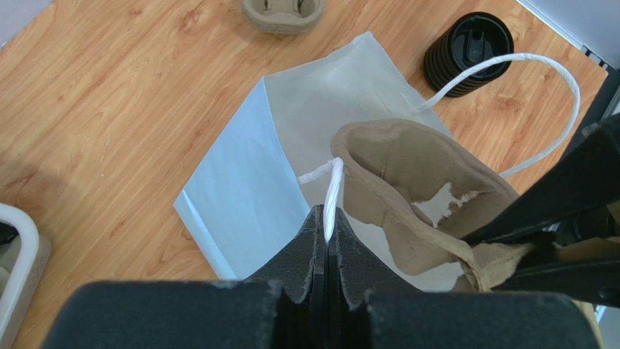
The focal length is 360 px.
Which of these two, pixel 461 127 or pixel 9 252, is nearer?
pixel 9 252

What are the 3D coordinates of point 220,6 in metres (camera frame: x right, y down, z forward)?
(-0.126, -0.237, 0.512)

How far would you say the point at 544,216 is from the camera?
5.52 inches

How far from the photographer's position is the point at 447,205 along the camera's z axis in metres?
0.232

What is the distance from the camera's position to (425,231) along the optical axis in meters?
0.162

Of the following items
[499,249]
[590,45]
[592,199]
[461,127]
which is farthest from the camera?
[590,45]

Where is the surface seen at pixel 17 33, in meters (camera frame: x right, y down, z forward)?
(-0.377, -0.182, 0.480)

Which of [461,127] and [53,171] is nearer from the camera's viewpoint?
[53,171]

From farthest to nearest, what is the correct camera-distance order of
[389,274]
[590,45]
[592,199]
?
[590,45], [592,199], [389,274]

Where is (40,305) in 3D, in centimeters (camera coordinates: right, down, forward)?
(-31.6, 15.3, 44.1)

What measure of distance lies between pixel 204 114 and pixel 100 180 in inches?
6.02

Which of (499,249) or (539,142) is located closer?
(499,249)

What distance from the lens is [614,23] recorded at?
1.810 feet

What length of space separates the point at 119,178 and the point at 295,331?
0.482 meters

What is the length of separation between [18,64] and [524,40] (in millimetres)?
723

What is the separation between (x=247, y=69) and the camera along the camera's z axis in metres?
0.503

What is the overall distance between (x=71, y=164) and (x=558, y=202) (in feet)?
1.694

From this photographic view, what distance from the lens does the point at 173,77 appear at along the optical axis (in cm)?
49.2

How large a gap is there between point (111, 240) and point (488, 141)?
53.1cm

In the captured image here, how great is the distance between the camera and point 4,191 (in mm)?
454

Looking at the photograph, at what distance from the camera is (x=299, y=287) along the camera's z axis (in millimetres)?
70

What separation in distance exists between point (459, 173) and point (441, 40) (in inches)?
12.46

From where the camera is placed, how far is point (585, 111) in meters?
0.547
